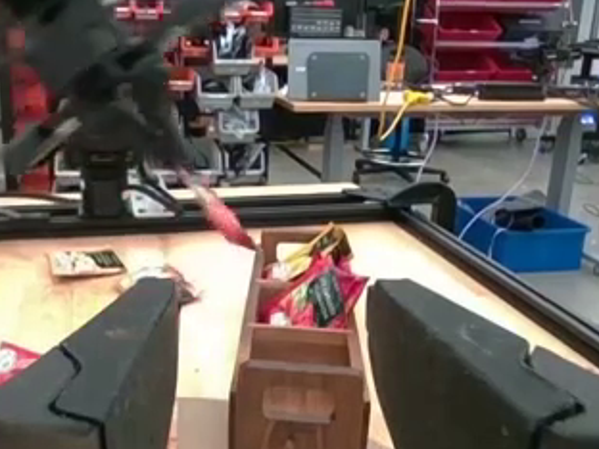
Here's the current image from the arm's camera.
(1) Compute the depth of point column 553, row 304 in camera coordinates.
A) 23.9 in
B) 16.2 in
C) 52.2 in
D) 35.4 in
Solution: A
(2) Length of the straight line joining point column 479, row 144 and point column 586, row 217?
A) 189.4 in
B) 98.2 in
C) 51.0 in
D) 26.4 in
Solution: C
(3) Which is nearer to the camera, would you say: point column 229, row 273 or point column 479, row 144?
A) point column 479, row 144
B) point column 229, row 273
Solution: B
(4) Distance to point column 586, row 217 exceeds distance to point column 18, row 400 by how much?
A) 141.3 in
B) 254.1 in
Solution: A
